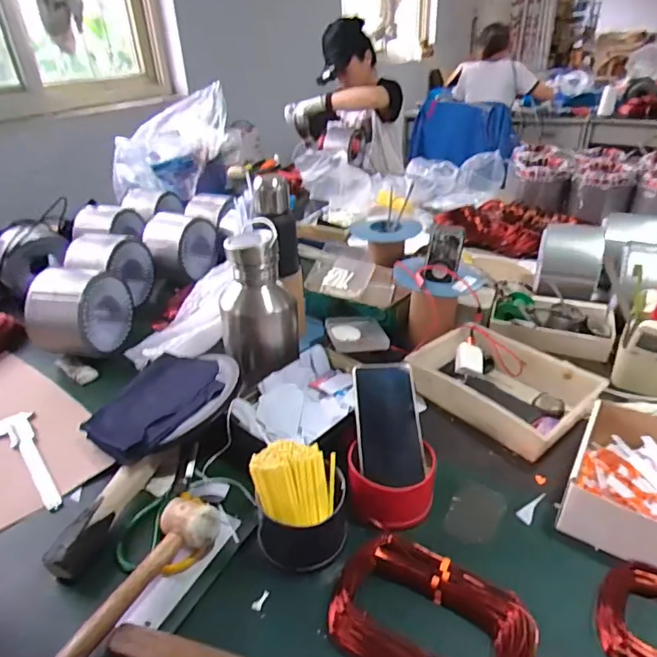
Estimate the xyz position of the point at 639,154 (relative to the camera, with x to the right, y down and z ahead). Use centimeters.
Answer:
(92.3, -51.8, 142.9)

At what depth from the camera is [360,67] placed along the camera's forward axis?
1.998 metres

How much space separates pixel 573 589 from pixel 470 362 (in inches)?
14.65

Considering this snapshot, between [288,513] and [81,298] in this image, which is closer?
[288,513]

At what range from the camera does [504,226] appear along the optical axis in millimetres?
1259

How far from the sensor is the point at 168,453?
0.642 meters

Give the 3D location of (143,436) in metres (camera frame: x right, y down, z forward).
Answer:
(-0.233, 0.136, 0.605)

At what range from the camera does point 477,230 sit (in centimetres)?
130.5

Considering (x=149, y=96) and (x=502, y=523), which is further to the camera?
(x=149, y=96)

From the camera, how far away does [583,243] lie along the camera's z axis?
970 mm

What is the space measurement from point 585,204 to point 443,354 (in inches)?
32.99

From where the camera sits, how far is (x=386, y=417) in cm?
60.2

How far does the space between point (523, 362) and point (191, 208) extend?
2.931 feet

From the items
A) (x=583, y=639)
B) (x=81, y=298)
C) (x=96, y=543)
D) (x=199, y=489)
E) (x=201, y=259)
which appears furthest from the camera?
(x=201, y=259)

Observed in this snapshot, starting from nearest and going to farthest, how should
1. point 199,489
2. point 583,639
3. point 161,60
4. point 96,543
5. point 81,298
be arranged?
point 583,639, point 96,543, point 199,489, point 81,298, point 161,60

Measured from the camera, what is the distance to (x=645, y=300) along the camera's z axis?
0.819 m

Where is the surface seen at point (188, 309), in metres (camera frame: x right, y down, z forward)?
(-0.276, -0.037, 0.945)

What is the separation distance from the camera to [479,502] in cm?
59.4

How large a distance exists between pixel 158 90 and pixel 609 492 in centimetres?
265.0

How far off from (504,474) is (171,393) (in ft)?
1.520

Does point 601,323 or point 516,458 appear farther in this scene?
point 601,323

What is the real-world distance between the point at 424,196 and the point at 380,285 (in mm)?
765

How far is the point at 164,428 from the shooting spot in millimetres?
607
